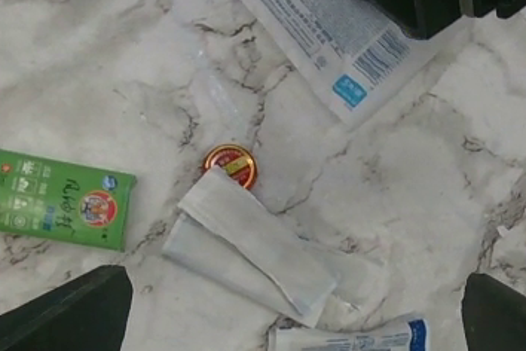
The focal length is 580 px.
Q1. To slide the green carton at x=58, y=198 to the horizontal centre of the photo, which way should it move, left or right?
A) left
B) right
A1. B

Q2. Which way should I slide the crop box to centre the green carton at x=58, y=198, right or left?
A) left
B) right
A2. A

